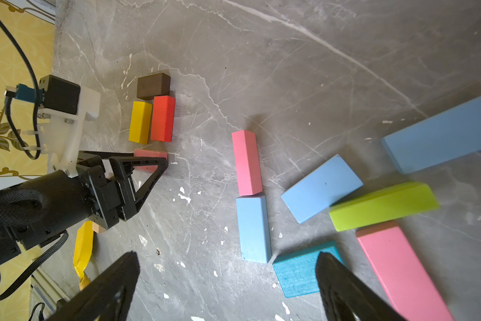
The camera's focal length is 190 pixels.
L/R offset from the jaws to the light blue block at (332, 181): Right 9 cm.
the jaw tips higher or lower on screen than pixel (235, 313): Higher.
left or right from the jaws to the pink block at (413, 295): Right.
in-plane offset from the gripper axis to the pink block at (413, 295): Right 13 cm; down 5 cm.
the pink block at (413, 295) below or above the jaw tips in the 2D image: Below.
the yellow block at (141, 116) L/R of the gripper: Left.
